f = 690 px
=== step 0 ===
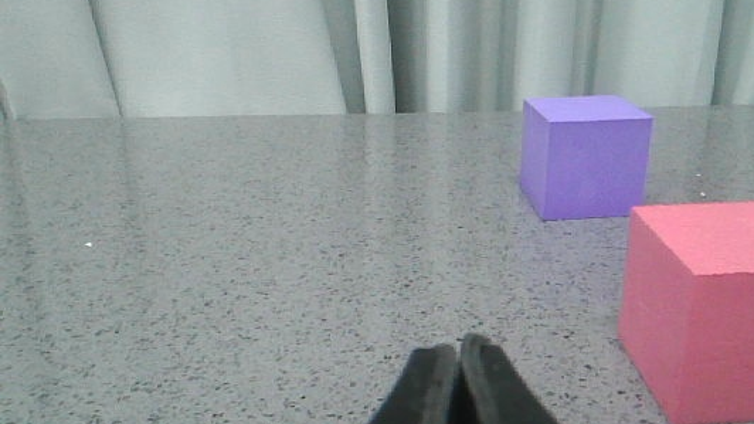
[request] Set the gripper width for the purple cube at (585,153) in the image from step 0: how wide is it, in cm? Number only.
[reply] 8.1
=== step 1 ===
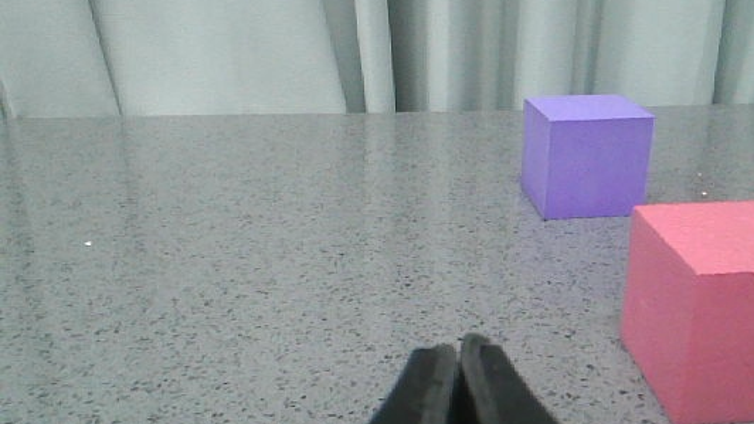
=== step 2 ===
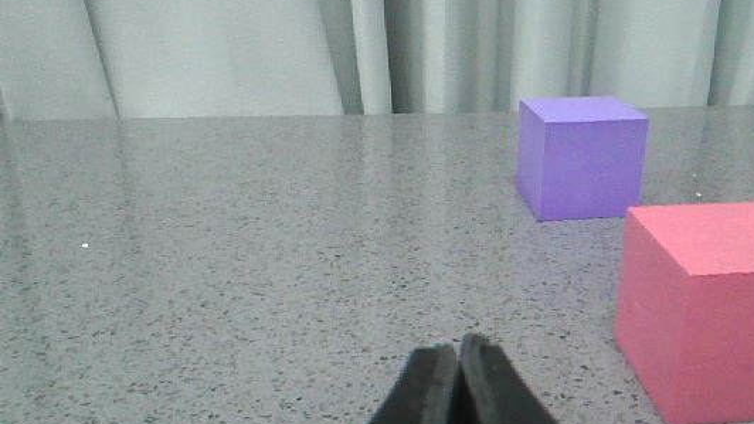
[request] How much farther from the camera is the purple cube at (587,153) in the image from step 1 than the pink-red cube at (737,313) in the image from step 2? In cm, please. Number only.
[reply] 16.9
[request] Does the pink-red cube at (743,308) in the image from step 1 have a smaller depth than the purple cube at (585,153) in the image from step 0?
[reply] Yep.
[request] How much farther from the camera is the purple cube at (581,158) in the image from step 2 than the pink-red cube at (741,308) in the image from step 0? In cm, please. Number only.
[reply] 17.1
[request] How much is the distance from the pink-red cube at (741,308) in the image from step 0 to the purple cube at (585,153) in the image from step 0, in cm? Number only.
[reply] 18.5
